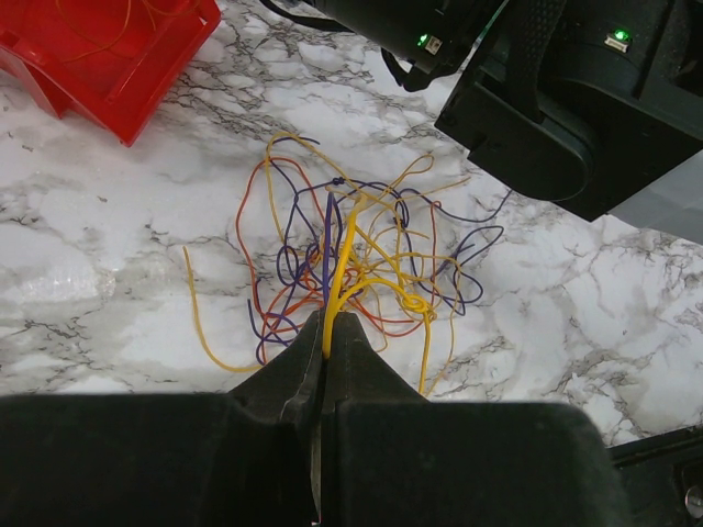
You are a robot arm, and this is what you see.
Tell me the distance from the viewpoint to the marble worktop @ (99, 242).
about 0.284 metres
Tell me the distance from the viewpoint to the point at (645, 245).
about 0.468 metres
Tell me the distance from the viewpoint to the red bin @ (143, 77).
about 0.269 metres
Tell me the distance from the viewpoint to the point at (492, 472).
about 0.031 metres
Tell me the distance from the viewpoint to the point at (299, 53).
about 0.354 metres
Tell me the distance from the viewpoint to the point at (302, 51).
about 0.355 metres
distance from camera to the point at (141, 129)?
about 0.276 metres
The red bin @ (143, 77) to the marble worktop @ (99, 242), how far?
about 0.110 metres
